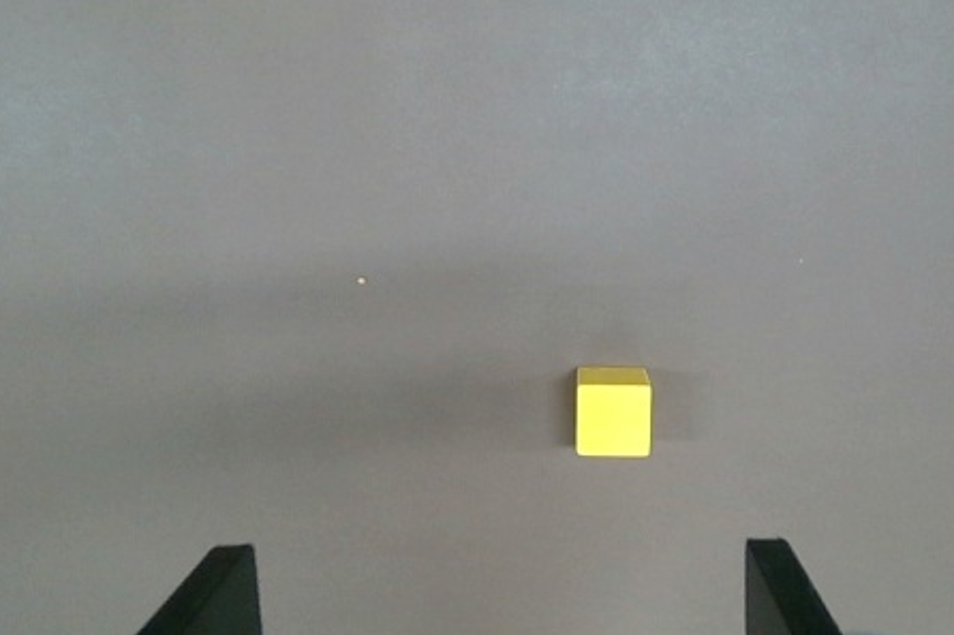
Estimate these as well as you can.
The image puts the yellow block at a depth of 54.0 cm.
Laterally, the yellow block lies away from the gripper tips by 4.9 cm right.
